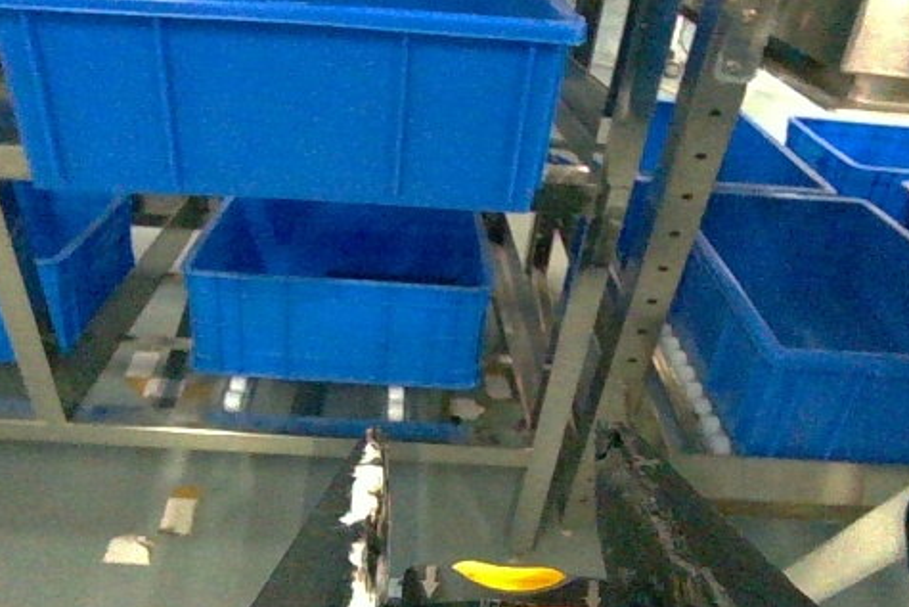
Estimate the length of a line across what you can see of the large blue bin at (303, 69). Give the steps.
Real size ≈ 42.2 cm
Edges: (3, 54), (557, 83)
Size in the image = √((557 - 3)² + (83 - 54)²) = 555 px
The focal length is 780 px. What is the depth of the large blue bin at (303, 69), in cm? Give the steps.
Depth = focal length × real size / size in the image = 780 × 42.2 / 555 = 59.3 cm
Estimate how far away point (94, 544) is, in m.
1.119
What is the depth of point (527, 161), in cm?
63.9
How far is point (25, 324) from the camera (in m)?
0.881
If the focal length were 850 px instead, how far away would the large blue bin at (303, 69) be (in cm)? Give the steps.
Depth = focal length × real size / size in the image = 850 × 42.2 / 555 = 64.6 cm
